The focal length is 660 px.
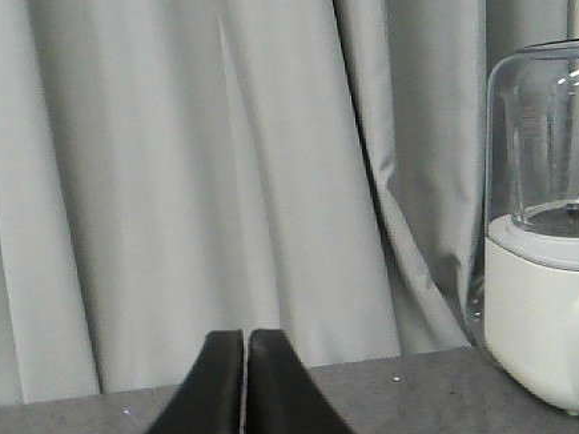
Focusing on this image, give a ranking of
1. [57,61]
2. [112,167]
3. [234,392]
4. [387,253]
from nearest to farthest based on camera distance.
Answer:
[234,392]
[57,61]
[112,167]
[387,253]

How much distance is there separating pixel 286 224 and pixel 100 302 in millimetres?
247

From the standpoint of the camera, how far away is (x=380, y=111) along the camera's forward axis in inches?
30.01

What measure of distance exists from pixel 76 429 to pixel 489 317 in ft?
1.576

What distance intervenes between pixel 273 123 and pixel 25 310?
368 millimetres

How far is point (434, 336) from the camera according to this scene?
0.856 m

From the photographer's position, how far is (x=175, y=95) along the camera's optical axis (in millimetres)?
743

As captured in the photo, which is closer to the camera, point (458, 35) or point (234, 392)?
point (234, 392)

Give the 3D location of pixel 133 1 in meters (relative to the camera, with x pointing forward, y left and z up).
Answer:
(0.723, 0.171, 0.236)

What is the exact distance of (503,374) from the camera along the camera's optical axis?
782 millimetres

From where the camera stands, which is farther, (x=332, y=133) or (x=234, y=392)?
(x=332, y=133)

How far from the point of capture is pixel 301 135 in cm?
78.0

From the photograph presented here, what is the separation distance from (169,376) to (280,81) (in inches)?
15.28

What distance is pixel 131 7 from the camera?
72.5cm

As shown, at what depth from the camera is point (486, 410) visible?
0.718 meters

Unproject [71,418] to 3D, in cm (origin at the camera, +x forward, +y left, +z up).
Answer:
(76.2, 25.3, -23.4)

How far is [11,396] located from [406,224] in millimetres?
529

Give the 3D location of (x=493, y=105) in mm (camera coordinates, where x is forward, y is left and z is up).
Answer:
(770, -229, 126)

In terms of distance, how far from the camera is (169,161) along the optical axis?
76.2cm

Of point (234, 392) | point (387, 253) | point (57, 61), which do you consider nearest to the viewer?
point (234, 392)

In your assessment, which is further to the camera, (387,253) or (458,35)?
(387,253)

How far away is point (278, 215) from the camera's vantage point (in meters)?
0.811

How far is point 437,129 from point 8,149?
1.633 ft
